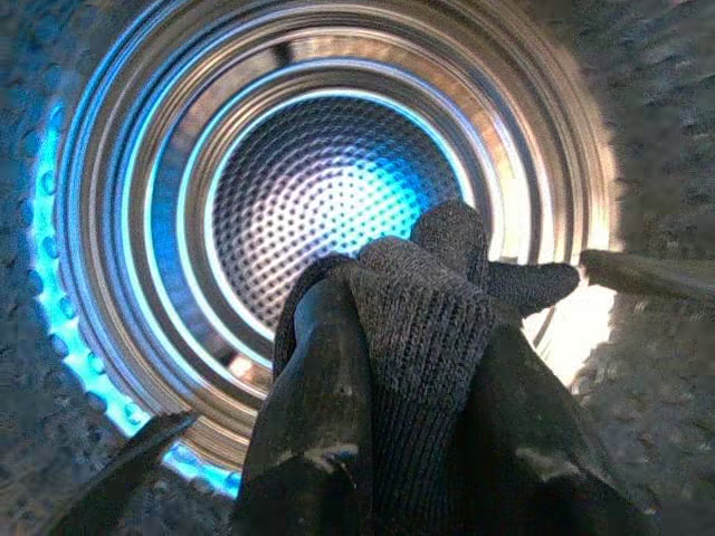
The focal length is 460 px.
At what distance from the camera does the dark knitted garment at (430, 324) appear (millimetres)? A rough figure will do. Say it as you would aloud. sixty-six millimetres
What distance is the perforated steel drum at (324, 178) from the camera at (millimetres)? A rough figure will do. Say it as you would aloud. five hundred fifty-nine millimetres
Depth of point (69, 189) from the viewer (millimetres)? A rough figure will do. Say it as you would aloud. four hundred fifty-eight millimetres
What's the extra depth of point (368, 66) beyond point (413, 448) (millimetres)? A rough figure will do. Say it as you would aloud. four hundred seventy-two millimetres
i need the depth for point (468, 518)
[millimetres] A rough figure will do. Say it as you would aloud. sixty-seven millimetres
How far does the camera sit from point (355, 59) (millimetres)? A rough figure will do. Say it as you would aloud. five hundred thirty-five millimetres
How far is point (608, 350) from me, looking through this camera (millimetres)? A rough figure will do. Say it as you would aloud. four hundred forty-five millimetres
